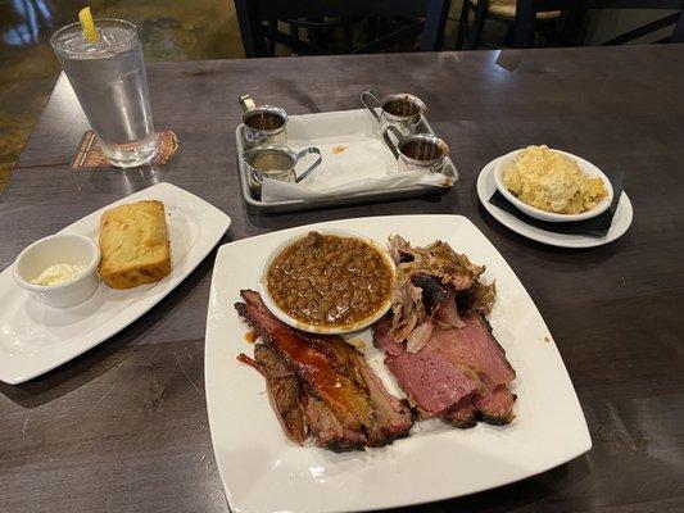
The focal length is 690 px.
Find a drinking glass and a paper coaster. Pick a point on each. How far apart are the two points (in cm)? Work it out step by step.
Drinking glass: at (111, 87), depth: about 70.9 cm
Paper coaster: at (100, 162), depth: about 75.4 cm
Gap across the image: about 7.5 cm
Depth gap = 75.4 - 70.9 = 4.5 cm
Distance = sqrt(gap across the image^2 + depth gap^2) = sqrt(7.5^2 + 4.5^2) = 8.7 cm
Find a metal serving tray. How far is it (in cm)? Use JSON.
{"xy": [330, 145], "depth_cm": 80.1}
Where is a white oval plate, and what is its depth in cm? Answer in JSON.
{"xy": [546, 235], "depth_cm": 68.1}
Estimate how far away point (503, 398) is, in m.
0.55
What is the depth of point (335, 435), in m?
0.52
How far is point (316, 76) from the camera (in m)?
0.90
